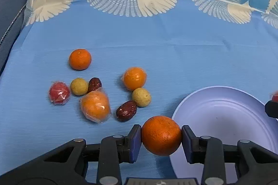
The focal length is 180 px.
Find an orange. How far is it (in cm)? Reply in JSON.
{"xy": [161, 135], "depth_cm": 13.5}
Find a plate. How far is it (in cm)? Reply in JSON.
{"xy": [228, 114], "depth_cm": 27.1}
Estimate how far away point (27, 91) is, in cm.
22.2
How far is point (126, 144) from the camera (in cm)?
10.3
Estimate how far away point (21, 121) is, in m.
0.191
